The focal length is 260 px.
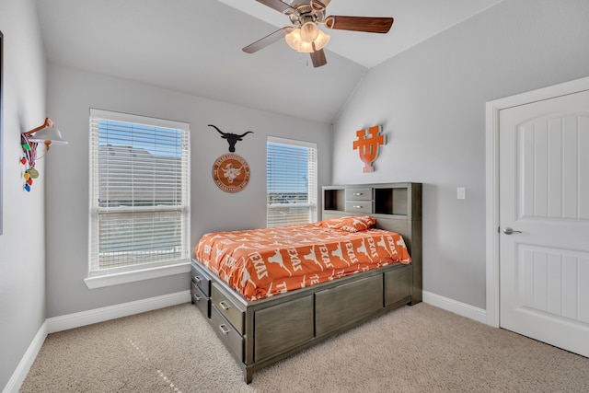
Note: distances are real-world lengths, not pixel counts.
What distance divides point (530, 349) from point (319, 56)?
287 centimetres

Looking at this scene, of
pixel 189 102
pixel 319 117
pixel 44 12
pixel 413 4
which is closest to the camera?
pixel 44 12

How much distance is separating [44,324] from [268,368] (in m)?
2.02

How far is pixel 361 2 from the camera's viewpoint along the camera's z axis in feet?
7.79

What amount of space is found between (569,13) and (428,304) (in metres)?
2.86

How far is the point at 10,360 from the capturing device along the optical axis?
159 centimetres

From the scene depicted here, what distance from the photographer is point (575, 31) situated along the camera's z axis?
2.01 meters

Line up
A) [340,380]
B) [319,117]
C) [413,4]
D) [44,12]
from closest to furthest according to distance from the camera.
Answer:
[340,380] → [44,12] → [413,4] → [319,117]

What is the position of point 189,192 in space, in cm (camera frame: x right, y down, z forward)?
(-122, -4, 304)

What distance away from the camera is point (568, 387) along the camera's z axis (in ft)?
5.48

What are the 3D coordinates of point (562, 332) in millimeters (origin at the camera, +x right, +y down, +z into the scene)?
(2139, 1086, 2090)

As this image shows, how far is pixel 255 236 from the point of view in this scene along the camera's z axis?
2.84m

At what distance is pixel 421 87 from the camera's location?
3033 mm

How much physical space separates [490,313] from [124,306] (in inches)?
141

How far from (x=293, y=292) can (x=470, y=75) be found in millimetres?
2700

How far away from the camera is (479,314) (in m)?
2.55

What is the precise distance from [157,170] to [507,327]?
378 cm

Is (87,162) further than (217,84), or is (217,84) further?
(217,84)

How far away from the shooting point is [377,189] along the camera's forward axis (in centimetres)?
341

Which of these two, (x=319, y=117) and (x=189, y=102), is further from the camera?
(x=319, y=117)

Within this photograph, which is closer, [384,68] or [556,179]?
[556,179]

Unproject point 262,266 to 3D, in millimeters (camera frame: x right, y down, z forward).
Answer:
(-229, 505, 1893)

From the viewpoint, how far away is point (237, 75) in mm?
3033
